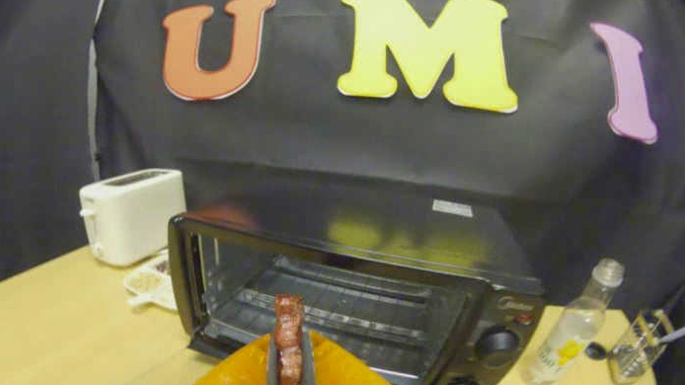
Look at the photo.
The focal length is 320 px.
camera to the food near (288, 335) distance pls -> Roughly 12.0 centimeters.
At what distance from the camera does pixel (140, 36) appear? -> Roughly 65.9 centimeters.
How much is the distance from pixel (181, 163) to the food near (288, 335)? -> Roughly 71.2 centimeters.
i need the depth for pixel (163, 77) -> Roughly 65.3 centimeters.
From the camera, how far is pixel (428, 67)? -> Roughly 55.2 centimeters.
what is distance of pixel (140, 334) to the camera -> Roughly 31.9 centimeters.
